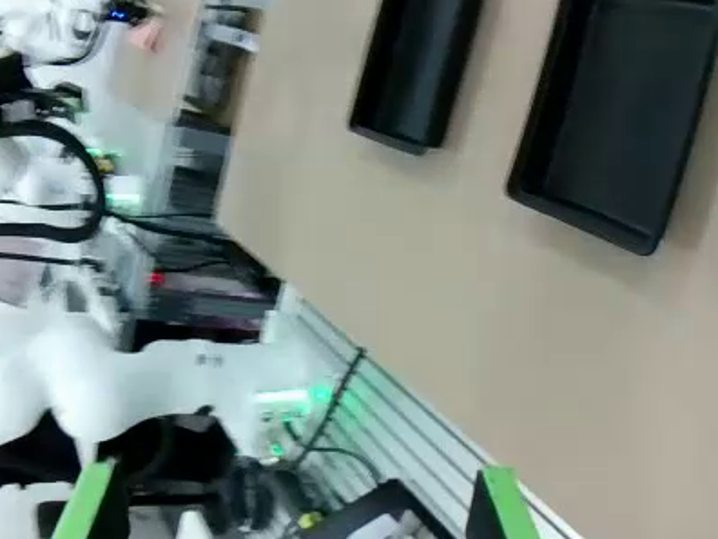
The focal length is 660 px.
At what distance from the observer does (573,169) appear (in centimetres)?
46.4

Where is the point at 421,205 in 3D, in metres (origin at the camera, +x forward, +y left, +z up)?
(0.611, -0.060, 0.060)

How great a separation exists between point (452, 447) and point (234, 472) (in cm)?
54.7

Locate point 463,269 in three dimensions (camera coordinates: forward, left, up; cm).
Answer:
(55.5, -9.0, 0.0)

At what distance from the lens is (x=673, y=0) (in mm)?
393

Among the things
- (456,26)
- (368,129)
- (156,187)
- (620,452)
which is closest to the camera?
(620,452)

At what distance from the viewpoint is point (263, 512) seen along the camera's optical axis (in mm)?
1070

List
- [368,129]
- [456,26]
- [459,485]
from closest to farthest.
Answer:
[456,26], [368,129], [459,485]

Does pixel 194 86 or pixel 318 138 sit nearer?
pixel 318 138

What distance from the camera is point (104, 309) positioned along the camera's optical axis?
1.965 meters

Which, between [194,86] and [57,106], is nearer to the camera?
[57,106]

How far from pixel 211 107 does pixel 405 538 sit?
1.660m

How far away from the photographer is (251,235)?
35.76 inches

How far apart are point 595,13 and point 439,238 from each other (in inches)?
9.50

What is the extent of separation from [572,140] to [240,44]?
5.102 ft

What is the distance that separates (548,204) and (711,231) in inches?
4.74

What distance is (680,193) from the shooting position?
391 millimetres

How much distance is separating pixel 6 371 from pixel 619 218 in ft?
2.507

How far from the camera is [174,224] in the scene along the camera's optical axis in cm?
192.2

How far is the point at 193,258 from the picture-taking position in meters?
2.298

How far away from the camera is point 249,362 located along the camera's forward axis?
0.950 metres

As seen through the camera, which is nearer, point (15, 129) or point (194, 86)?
point (15, 129)

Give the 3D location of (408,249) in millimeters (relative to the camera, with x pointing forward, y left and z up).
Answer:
(619, -48, 19)
